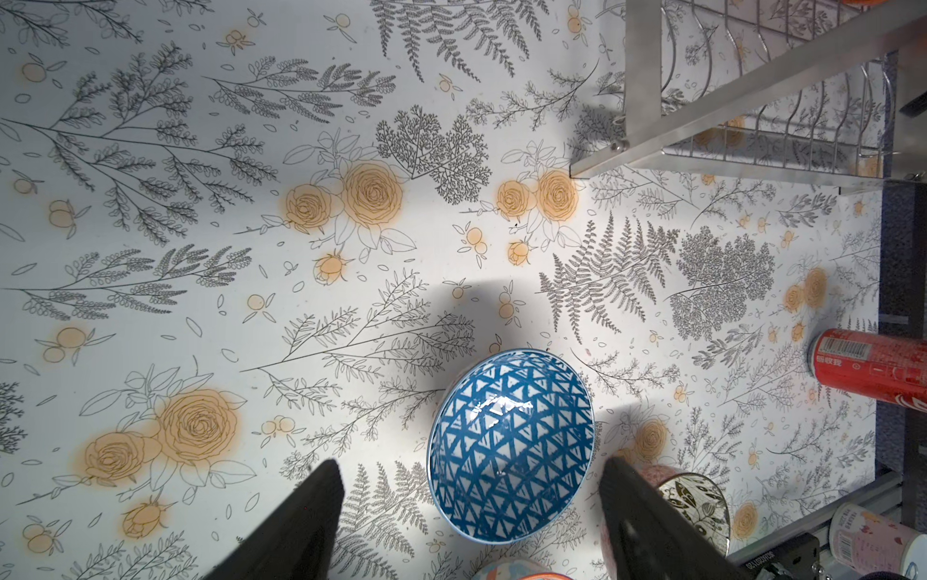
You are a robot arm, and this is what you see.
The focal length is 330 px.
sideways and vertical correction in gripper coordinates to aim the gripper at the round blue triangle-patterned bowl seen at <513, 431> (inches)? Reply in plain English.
Aligning the claw with the round blue triangle-patterned bowl seen at <513, 431> in the tool frame takes 1.4 in to the right and 4.8 in down.

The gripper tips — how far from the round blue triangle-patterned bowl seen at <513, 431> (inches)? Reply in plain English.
The distance separating the round blue triangle-patterned bowl seen at <513, 431> from the fingertips is 6.8 in.

